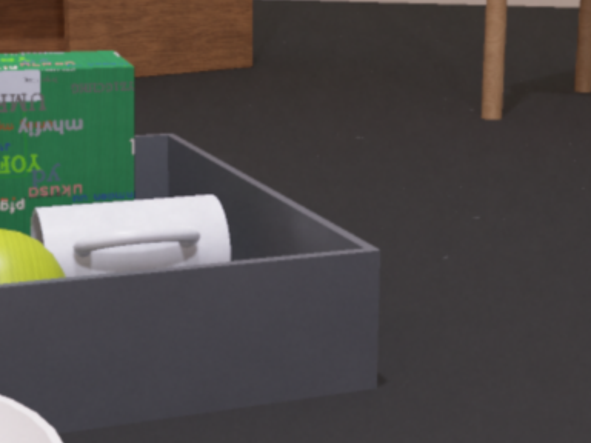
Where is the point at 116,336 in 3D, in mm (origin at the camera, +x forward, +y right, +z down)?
(520, -85, 54)

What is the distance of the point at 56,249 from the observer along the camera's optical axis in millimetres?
651

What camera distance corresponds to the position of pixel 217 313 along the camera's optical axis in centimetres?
53.7

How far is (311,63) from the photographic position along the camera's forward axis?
230.1 centimetres

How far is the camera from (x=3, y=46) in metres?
2.365

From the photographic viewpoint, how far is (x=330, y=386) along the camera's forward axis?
57.0cm

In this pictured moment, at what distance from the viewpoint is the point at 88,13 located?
1.919 metres

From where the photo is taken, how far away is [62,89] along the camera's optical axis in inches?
28.99

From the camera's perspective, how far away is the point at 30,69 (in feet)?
2.378

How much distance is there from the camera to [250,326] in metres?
0.545

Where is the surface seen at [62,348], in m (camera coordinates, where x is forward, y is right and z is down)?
(0.512, -0.109, 0.059)
